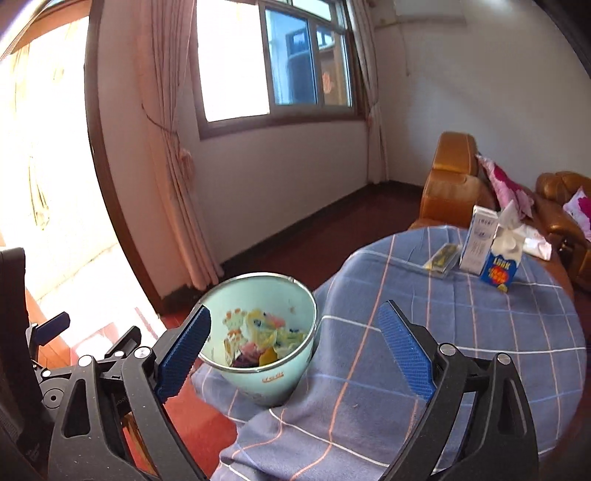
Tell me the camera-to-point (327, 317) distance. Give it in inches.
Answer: ~12.9 inches.
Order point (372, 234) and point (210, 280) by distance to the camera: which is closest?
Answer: Point (210, 280).
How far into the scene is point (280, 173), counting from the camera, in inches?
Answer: ~60.1 inches.
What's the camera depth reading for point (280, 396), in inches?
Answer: ~14.1 inches.
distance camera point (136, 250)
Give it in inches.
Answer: ~37.5 inches.
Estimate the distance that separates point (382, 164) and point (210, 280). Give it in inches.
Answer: ~86.5 inches.
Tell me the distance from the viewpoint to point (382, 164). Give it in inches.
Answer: ~93.3 inches.
